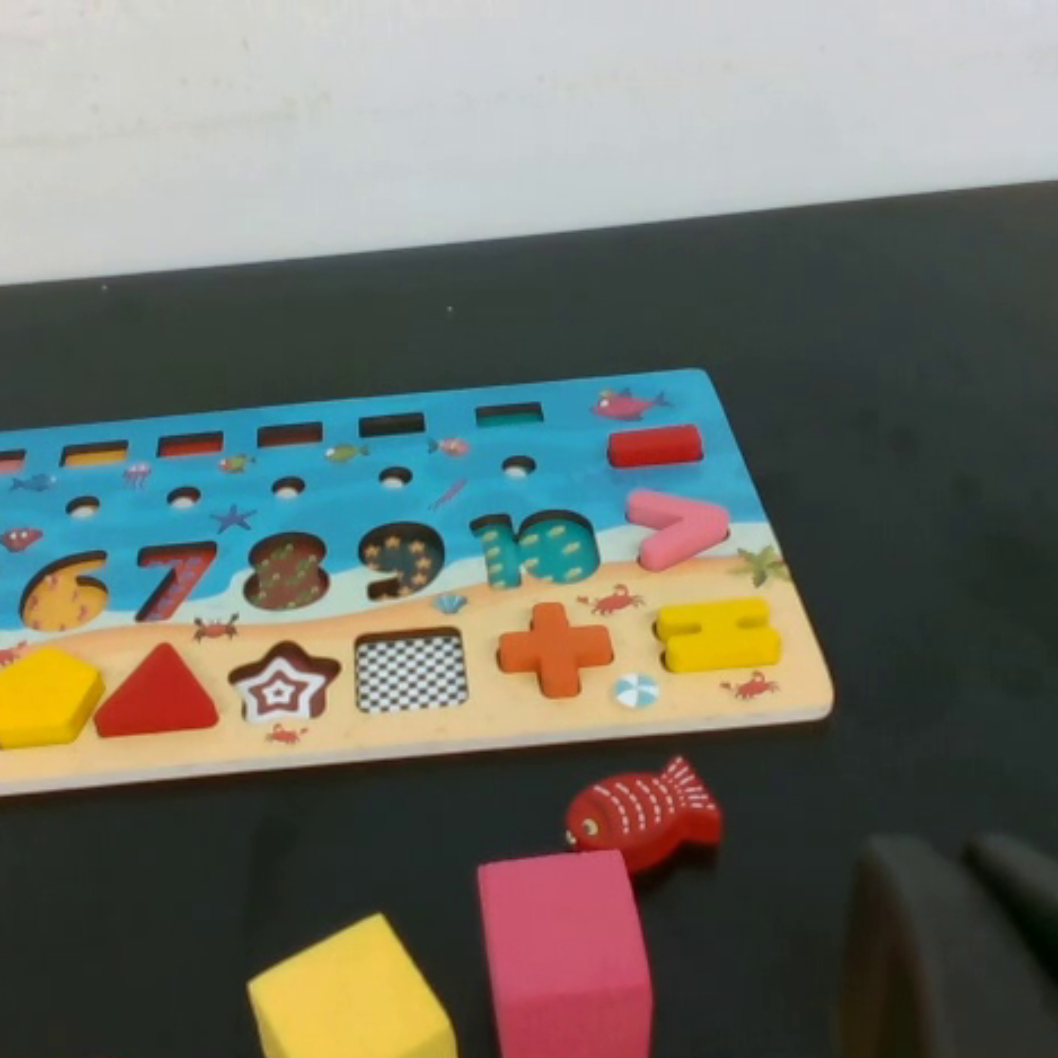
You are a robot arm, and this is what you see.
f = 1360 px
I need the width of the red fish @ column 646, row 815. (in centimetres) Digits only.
2.9
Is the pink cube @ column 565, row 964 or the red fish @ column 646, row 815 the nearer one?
pink cube
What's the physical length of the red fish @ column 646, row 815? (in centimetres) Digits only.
4.5
